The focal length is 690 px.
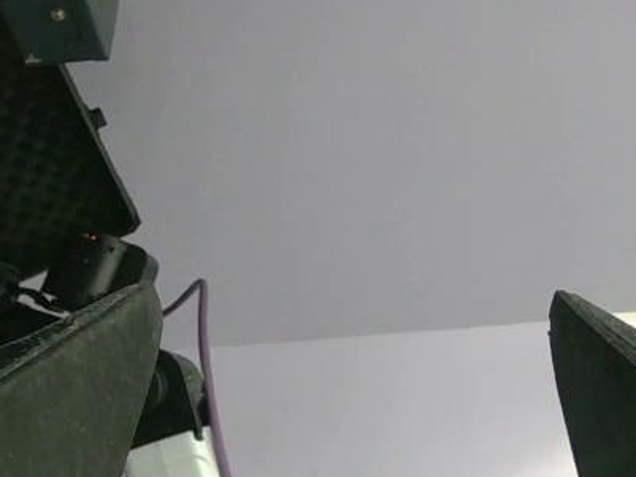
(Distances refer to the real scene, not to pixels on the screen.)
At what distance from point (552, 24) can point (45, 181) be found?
0.516m

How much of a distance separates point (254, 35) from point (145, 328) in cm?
58.6

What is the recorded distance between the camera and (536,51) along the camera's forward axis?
708 millimetres

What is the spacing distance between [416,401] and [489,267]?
0.755 ft

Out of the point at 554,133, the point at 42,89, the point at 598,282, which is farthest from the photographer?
the point at 598,282

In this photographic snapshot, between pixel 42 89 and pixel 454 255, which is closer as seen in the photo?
pixel 42 89

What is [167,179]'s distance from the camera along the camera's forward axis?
831 mm

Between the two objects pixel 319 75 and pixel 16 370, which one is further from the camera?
pixel 319 75

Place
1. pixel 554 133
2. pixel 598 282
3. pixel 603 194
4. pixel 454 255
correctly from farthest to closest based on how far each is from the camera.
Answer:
pixel 598 282, pixel 454 255, pixel 603 194, pixel 554 133

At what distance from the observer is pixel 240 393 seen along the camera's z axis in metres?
1.046

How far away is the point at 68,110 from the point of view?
1.913 ft

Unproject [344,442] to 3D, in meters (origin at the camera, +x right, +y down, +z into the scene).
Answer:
(0.041, 0.292, 0.985)

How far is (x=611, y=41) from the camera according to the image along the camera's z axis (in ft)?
2.296

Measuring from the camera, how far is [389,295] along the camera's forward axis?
1.026 m

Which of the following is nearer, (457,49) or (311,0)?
(311,0)

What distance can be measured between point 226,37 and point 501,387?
0.662m

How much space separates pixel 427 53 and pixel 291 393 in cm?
56.5

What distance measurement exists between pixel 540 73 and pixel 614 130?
14.0cm

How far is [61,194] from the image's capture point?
654 mm

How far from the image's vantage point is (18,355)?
4.16 inches

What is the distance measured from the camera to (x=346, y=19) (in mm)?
675

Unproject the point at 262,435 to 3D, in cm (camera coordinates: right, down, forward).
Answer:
(-7.7, 28.2, 100.0)

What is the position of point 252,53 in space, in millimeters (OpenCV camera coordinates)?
(-64, -189, 701)
